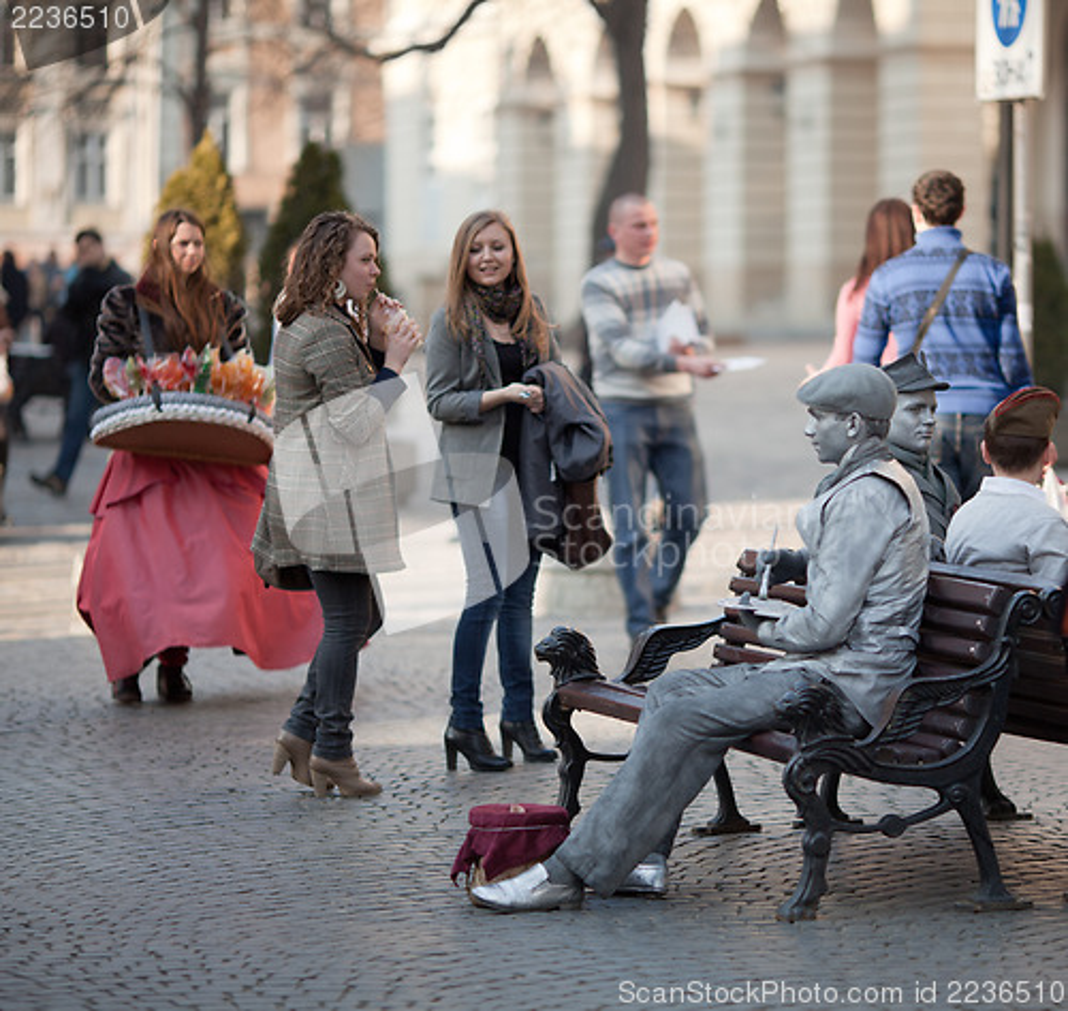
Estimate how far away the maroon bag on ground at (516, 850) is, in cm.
1151.8
